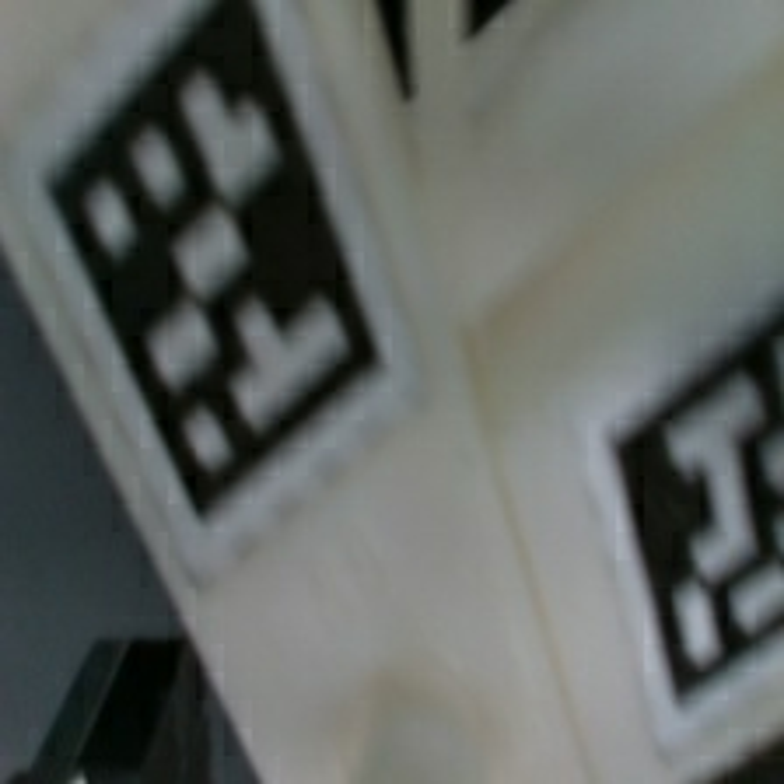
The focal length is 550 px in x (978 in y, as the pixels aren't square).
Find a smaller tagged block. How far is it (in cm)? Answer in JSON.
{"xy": [232, 302], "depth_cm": 5.0}
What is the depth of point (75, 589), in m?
0.18
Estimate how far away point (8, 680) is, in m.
0.19
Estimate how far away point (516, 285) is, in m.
0.05
